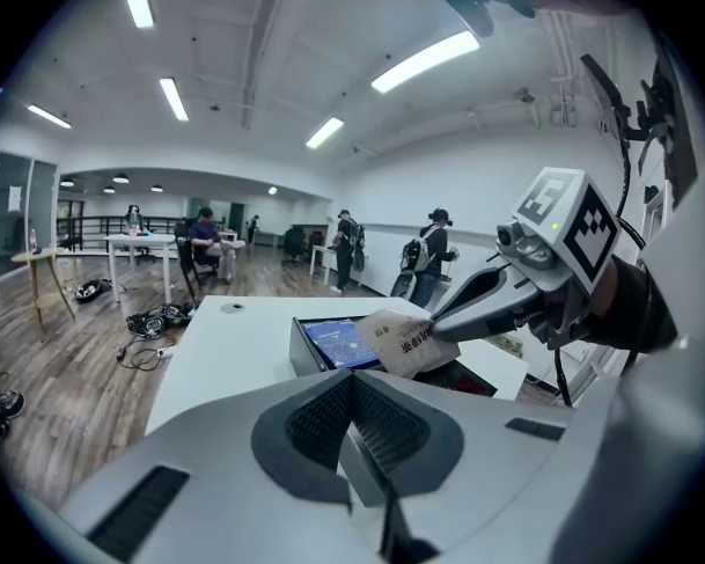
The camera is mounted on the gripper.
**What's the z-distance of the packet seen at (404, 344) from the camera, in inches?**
~6.0 in

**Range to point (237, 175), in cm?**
~315.4 cm

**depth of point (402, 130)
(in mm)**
~2458 mm

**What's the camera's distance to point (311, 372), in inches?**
~7.6 in

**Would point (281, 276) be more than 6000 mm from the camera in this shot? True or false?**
false

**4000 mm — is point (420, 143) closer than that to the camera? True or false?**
true

